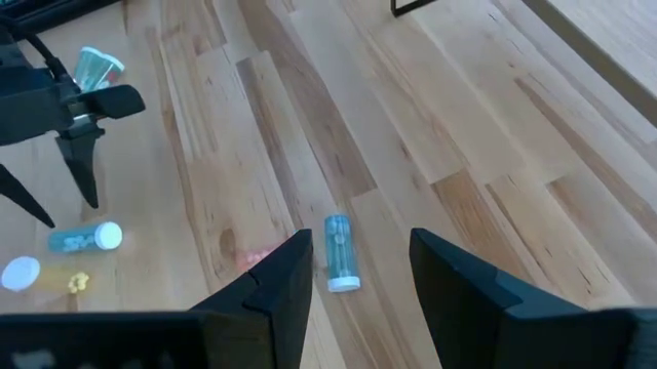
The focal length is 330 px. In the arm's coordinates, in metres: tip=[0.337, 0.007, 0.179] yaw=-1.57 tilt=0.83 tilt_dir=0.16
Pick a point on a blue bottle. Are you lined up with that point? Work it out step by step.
Blue bottle: pixel (101, 236)
Spot straight below the gripper: (387, 306)
Gap right in the picture ≈ -0.268 m
Gap up in the picture ≈ 0.064 m
Picture right, in the arm's axes = (cos(yaw), sin(yaw)) = (cos(-1.57), sin(-1.57)) = (0.001, -1.000)
Picture up, in the arm's axes = (-sin(yaw), cos(yaw)) = (1.000, 0.001)
Move = gap right * picture right + gap up * picture up = -0.268 * (0.001, -1.000) + 0.064 * (1.000, 0.001) = (0.064, 0.268) m
Goal = tip + move = (0.337, 0.007) + (0.064, 0.268) = (0.401, 0.275) m
Distance to move = sqrt(0.064^2 + 0.268^2) = 0.276 m
Lined up (within 0.02 m)? 0.276 >= 0.02, so no
